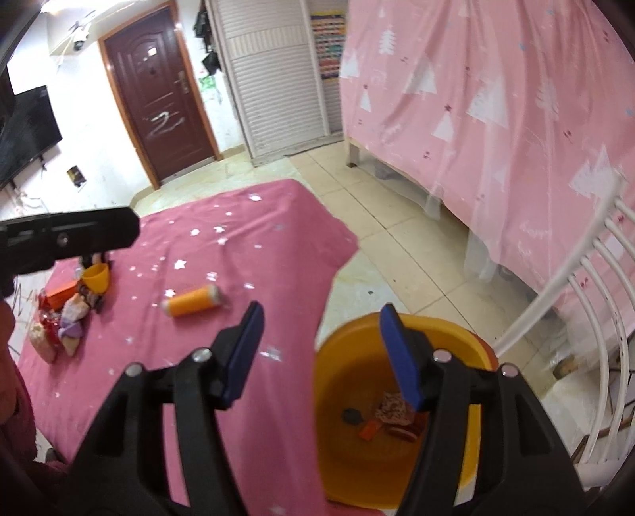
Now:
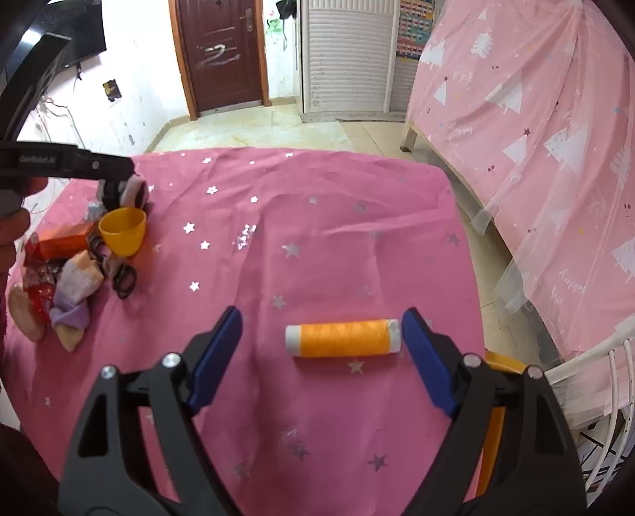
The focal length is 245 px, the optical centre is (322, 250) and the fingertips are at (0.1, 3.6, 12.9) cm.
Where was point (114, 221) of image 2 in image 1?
[90, 271]
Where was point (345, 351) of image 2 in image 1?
[189, 307]
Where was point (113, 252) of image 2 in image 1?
[92, 291]
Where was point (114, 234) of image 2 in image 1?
[91, 278]
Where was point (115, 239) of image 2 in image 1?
[92, 282]
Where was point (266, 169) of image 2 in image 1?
[174, 221]
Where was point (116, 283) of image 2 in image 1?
[95, 307]
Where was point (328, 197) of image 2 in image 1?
[203, 228]
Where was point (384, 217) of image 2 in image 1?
[235, 228]
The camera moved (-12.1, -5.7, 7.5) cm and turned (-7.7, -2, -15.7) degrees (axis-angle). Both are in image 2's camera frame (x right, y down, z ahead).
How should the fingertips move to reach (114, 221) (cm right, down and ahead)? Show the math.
Match in image 1: (90, 271)
Lens distortion: too large to triangulate
Estimated depth ≈ 14.6 cm
Right of the camera ≈ -17.2 cm
Down from the camera ≈ -2.4 cm
Offset = (right, down, depth) - fingertips = (-17.2, -2.4, 14.6) - (0.1, 3.6, 12.9) = (-17.3, -6.0, 1.7) cm
If I closed now, would that point be between the fingertips? no
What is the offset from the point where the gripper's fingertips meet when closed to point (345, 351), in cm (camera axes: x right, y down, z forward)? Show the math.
Match in image 1: (189, 307)
Lens distortion: too large to triangulate
Estimated depth ≈ 11.2 cm
Right of the camera ≈ 1.1 cm
Down from the camera ≈ 4.9 cm
Offset = (right, down, depth) - fingertips = (1.1, 4.9, 11.2) - (0.1, 3.6, 12.9) = (1.0, 1.3, -1.7) cm
If I closed now, would that point be between the fingertips? yes
